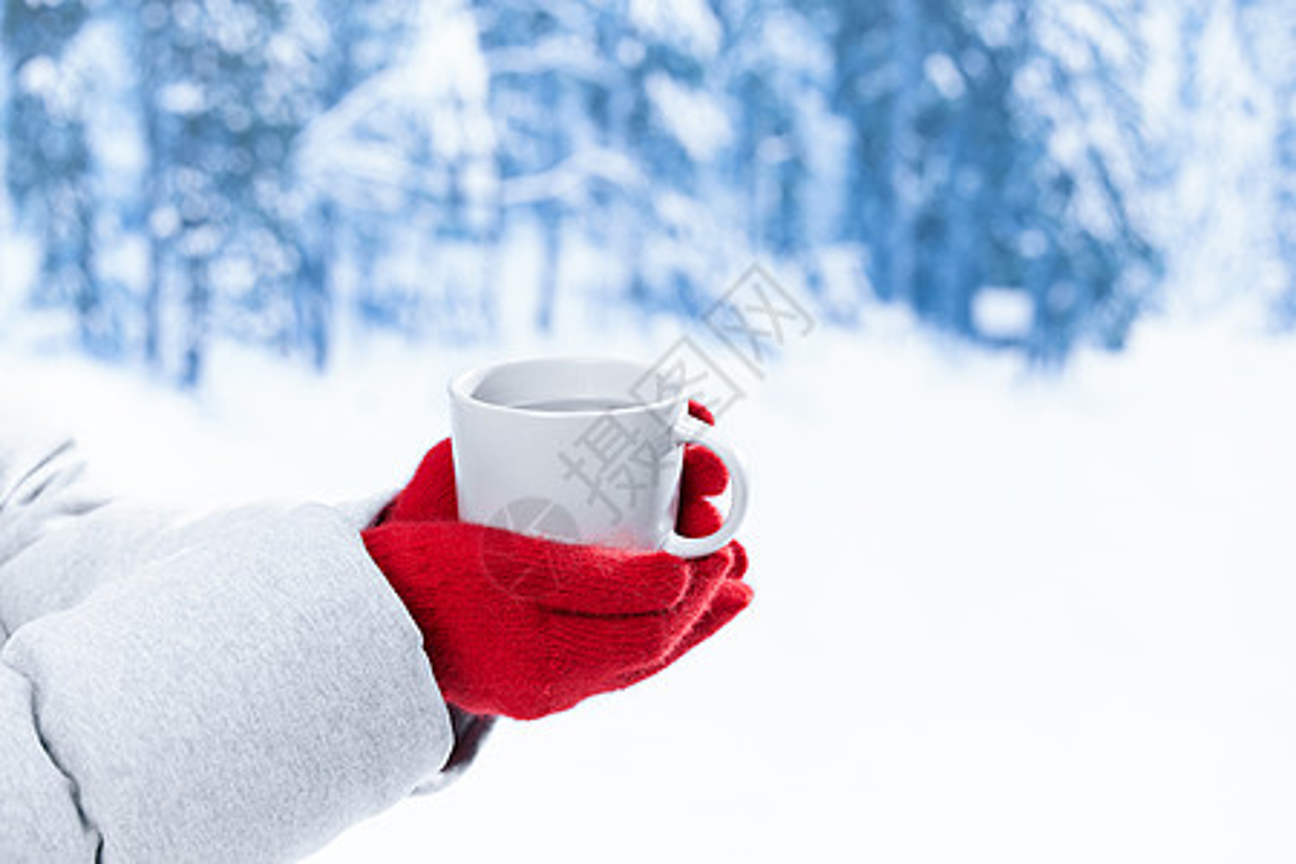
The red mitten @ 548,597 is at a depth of 736 mm.
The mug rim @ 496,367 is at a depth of 783 mm.
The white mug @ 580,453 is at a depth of 726 mm.
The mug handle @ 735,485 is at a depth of 761 mm.
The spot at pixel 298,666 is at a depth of 729 mm.
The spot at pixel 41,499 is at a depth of 931 mm.
